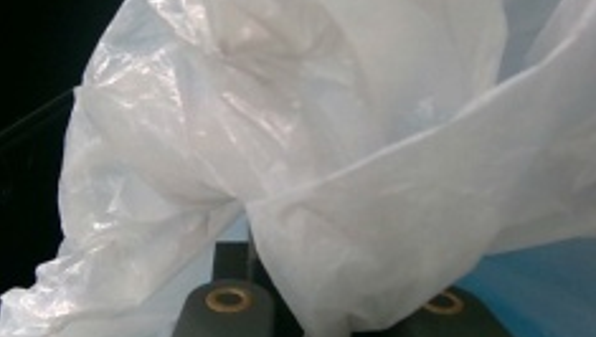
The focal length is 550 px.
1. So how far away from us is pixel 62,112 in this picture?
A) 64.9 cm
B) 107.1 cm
B
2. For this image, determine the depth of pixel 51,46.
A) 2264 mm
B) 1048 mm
B
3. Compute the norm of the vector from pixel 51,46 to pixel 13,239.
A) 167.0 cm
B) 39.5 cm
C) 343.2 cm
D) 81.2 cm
B
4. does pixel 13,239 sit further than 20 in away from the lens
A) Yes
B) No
A
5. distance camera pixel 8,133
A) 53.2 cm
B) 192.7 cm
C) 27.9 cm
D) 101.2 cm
D
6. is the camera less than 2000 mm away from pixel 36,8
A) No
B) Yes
B
